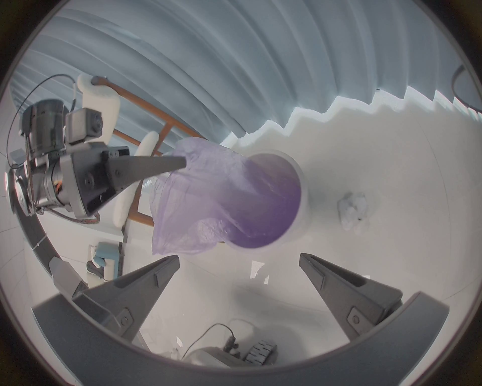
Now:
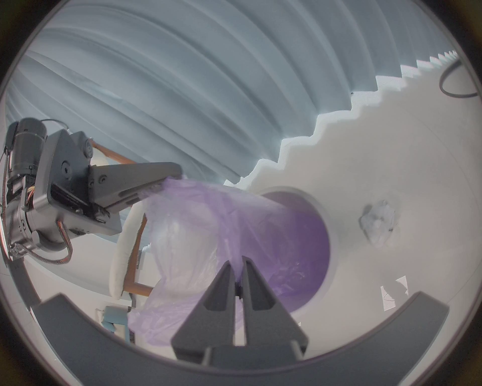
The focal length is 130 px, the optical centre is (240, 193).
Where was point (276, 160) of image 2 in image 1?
[283, 126]
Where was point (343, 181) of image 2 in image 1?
[336, 163]
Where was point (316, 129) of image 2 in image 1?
[330, 108]
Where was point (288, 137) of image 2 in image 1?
[301, 107]
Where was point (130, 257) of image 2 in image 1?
[137, 189]
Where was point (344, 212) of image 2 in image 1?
[327, 190]
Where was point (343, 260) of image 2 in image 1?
[313, 228]
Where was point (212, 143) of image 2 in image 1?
[226, 94]
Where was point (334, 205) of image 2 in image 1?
[321, 181]
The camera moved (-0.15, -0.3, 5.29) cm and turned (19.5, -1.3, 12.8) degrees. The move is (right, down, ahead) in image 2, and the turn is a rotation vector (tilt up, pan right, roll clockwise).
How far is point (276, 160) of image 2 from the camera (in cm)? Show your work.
In image 1: (283, 126)
Lens distortion: too large to triangulate
Depth ~ 58.6 cm
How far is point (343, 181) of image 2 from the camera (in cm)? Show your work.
In image 1: (336, 163)
Lens distortion: too large to triangulate
Depth ~ 34.6 cm
